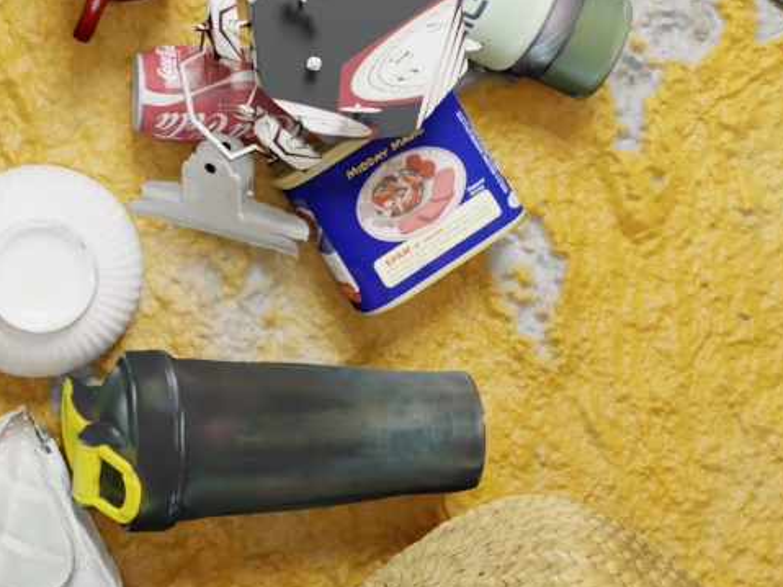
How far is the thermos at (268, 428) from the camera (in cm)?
80.8
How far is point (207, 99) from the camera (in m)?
0.805
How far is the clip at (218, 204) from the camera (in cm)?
80.7
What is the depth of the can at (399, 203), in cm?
84.3
